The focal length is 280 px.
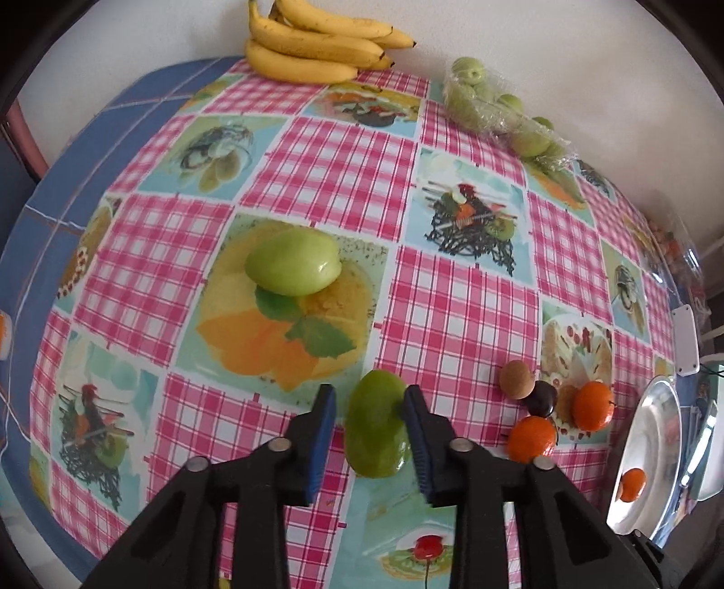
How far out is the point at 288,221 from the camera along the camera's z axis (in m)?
0.178

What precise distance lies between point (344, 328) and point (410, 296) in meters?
0.047

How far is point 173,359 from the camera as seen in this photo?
13.9 centimetres

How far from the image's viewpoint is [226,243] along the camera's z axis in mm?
166

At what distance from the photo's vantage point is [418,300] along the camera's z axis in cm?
17.6

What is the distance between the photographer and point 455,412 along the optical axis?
0.158m

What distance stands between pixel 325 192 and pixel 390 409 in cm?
15.7

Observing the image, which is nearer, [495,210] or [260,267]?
[260,267]

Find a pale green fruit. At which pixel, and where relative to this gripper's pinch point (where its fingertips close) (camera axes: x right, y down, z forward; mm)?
[293,262], offset (-37, -64, 6)

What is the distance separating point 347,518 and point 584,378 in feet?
0.709

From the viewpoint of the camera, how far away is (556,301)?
7.78 inches

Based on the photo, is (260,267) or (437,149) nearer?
(260,267)

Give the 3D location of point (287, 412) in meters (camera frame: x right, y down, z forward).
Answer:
(-0.044, 0.052, 0.144)

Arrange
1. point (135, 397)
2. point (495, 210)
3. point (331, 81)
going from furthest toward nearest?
1. point (331, 81)
2. point (495, 210)
3. point (135, 397)

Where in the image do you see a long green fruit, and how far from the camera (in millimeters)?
[377,429], 118 millimeters

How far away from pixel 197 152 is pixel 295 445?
256 mm

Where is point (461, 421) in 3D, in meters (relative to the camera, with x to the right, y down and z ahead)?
(0.058, 0.063, 0.157)

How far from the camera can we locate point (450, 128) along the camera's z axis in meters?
0.245

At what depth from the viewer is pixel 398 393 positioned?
0.420 feet
